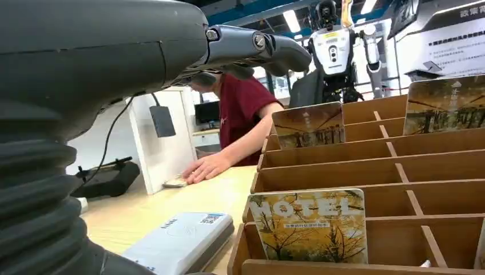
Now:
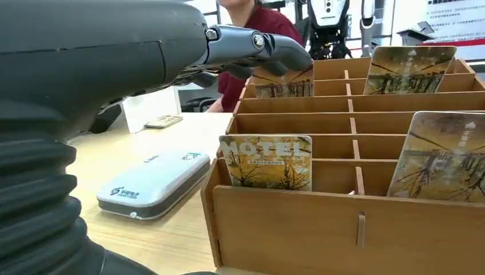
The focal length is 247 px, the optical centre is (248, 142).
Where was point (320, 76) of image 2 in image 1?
[348, 120]
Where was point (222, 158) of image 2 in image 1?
[252, 224]
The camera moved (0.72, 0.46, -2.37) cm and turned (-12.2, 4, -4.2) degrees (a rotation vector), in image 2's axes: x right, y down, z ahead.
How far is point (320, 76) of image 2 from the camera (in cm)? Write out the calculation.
Match in image 1: (348, 120)
Lens distortion: small
Without the rotation = (348, 120) rotated by (12.2, -4, 4.2) degrees = (335, 73)
Shift in x = 335 - 320 = 15 px
Pixels from centre = 335 - 248 = 87 px
Depth = (focal length · move right - pixels from centre · move ahead) / shift = (247 · 0.72 - 87 · (-2.37)) / 15 = (177.84 - (-206.19)) / 15 = 384.03 / 15 = 25.6 cm
